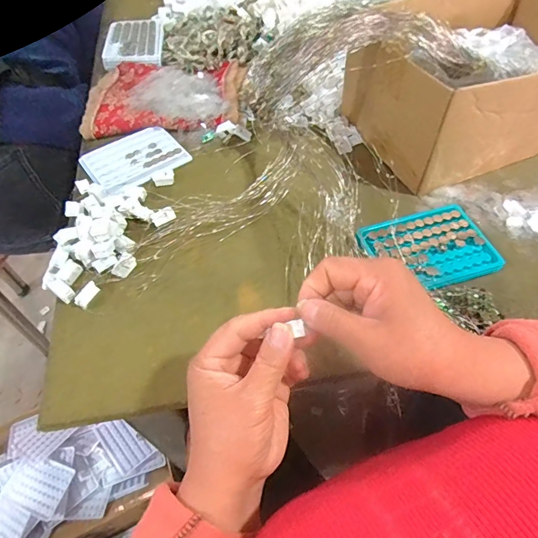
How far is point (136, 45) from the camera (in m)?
0.71
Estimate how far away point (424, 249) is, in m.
0.44
